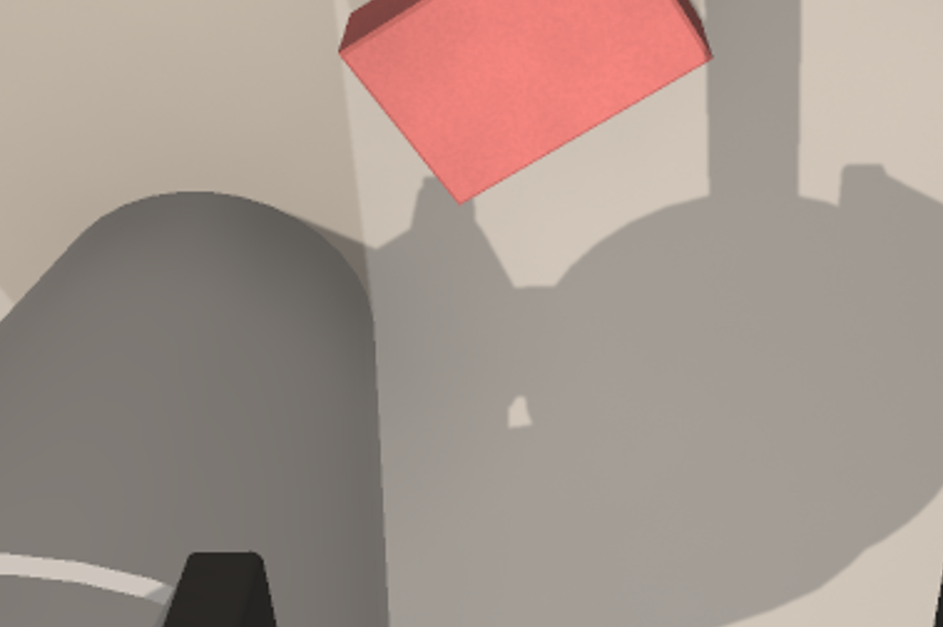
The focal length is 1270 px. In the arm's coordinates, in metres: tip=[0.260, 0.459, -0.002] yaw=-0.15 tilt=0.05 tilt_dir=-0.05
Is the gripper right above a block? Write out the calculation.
Block: at (526, 33)
Spot straight below the gripper: (571, 138)
Error right in the image ~ -0.006 m
Error up in the image ~ 0.018 m
Image right, in the arm's axes = (cos(yaw), sin(yaw)) = (cos(-0.15), sin(-0.15)) = (0.989, -0.149)
Image up, in the arm's axes = (-sin(yaw), cos(yaw)) = (0.149, 0.989)
Move = error right * image right + error up * image up = -0.006 * (0.989, -0.149) + 0.018 * (0.149, 0.989) = (-0.003, 0.019) m
Goal = tip + move = (0.260, 0.459) + (-0.003, 0.019) = (0.257, 0.478) m
Length of the move = sqrt((-0.003)**2 + 0.019**2) = 0.019 m
Lined up (within 0.02 m)? 0.019 < 0.02, so yes
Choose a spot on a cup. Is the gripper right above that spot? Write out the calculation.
Cup: at (110, 481)
Spot straight below the gripper: (571, 138)
Error right in the image ~ -0.056 m
Error up in the image ~ -0.007 m
Image right, in the arm's axes = (cos(yaw), sin(yaw)) = (cos(-0.15), sin(-0.15)) = (0.989, -0.149)
Image up, in the arm's axes = (-sin(yaw), cos(yaw)) = (0.149, 0.989)
Move = error right * image right + error up * image up = -0.056 * (0.989, -0.149) + (-0.007) * (0.149, 0.989) = (-0.056, 0.001) m
Goal = tip + move = (0.260, 0.459) + (-0.056, 0.001) = (0.204, 0.460) m
Length of the move = sqrt((-0.056)**2 + 0.001**2) = 0.056 m
Lined up (within 0.02 m)? 0.056 >= 0.02, so no
